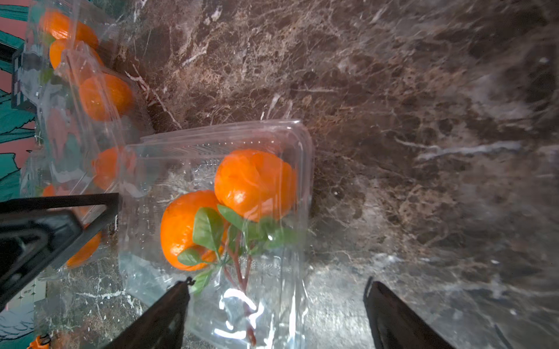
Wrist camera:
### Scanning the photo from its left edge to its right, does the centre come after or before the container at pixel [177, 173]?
After.

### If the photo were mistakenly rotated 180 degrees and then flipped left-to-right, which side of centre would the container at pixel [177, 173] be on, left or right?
Left.

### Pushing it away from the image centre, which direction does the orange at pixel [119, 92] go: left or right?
Left.

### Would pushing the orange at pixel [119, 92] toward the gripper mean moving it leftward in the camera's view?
No.

